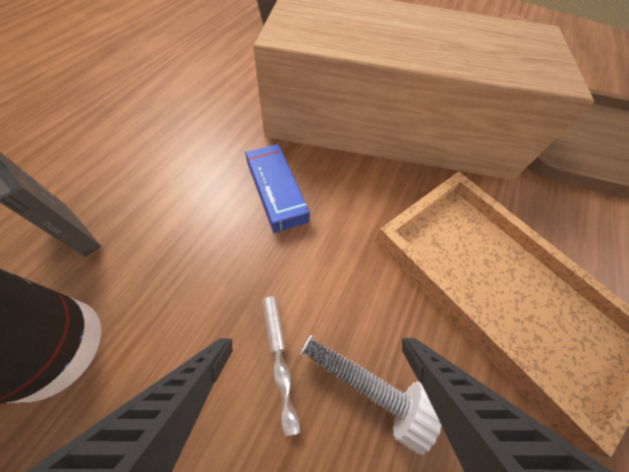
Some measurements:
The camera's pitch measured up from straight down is 29°.
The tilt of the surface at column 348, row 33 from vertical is 90°.
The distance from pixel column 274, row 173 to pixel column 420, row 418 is 171 millimetres.
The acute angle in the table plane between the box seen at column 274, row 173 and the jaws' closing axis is 68°.
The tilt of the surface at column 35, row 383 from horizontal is 90°.
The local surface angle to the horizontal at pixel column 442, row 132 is 90°.
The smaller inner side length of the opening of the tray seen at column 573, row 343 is 71 millimetres.
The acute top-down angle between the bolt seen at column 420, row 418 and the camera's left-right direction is 30°.
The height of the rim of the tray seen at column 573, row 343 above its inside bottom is 11 millimetres.
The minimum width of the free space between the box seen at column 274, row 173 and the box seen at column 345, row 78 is 19 millimetres.
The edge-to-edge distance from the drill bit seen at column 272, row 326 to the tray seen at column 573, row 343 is 80 millimetres.
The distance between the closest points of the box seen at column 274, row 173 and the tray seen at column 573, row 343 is 49 millimetres.
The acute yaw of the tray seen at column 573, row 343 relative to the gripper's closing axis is 52°.
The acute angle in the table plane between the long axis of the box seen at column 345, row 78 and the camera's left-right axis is 10°.
